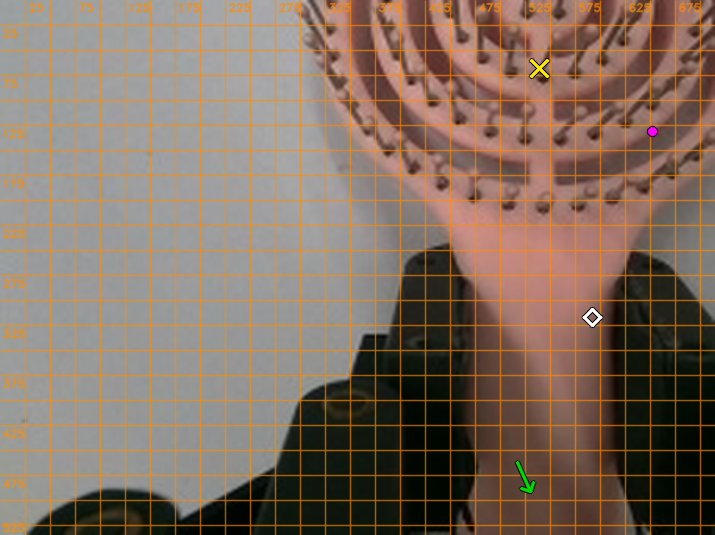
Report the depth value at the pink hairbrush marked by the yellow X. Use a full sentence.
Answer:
The pink hairbrush marked by the yellow X appears at a camera distance of 7.7cm.
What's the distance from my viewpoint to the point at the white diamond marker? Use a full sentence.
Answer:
The distance between the lens and the point at the white diamond marker is 7.3cm.
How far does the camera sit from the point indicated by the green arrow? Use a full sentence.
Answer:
The estimated depth of the point indicated by the green arrow from the camera is 7.3cm.
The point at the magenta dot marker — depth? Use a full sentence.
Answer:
Relative to the camera, the point at the magenta dot marker sits at a depth of 7.5cm.
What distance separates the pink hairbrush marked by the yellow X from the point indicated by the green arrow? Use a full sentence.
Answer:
As the crow flies, the pink hairbrush marked by the yellow X to the point indicated by the green arrow is 5.0cm.
